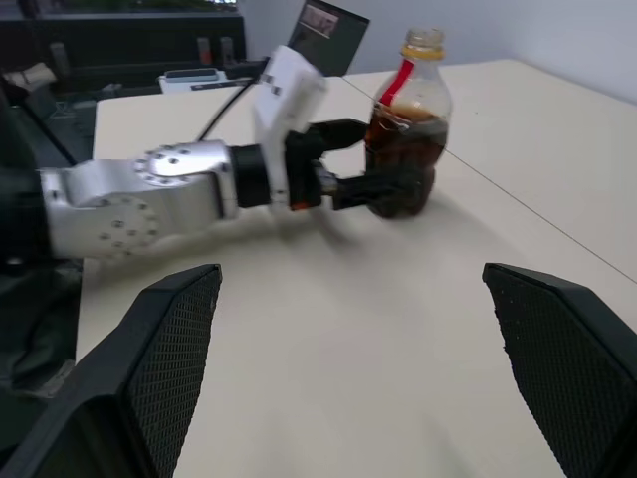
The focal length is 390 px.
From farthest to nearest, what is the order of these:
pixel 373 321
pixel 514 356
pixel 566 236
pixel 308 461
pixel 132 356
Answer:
pixel 566 236 > pixel 373 321 > pixel 308 461 > pixel 514 356 > pixel 132 356

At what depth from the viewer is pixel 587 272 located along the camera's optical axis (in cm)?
30.8

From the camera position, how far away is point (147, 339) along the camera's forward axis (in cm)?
6.4

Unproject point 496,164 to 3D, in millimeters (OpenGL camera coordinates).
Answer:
(208, 82, -441)

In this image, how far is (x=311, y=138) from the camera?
0.933 feet

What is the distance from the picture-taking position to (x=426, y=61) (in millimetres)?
290

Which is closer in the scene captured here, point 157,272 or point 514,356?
point 514,356

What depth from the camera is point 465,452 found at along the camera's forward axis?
7.84 inches

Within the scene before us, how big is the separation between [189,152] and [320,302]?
0.138 m

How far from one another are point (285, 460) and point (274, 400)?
32 mm

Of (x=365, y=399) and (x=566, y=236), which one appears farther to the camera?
(x=566, y=236)

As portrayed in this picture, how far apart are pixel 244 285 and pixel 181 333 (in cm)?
21.0

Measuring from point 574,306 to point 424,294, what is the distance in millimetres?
218

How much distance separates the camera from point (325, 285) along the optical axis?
288 mm

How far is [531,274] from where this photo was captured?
3.45 inches

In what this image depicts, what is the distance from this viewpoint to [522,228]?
35.1cm

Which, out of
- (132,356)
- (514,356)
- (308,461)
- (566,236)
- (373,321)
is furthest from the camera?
(566,236)

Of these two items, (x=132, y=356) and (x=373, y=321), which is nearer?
(x=132, y=356)

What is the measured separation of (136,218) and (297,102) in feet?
0.422

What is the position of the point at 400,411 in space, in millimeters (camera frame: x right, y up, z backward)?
(49, -96, -215)

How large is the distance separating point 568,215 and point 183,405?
402 millimetres

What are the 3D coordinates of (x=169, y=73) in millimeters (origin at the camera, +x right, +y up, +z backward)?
(-355, 410, -971)

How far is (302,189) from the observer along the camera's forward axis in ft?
0.976
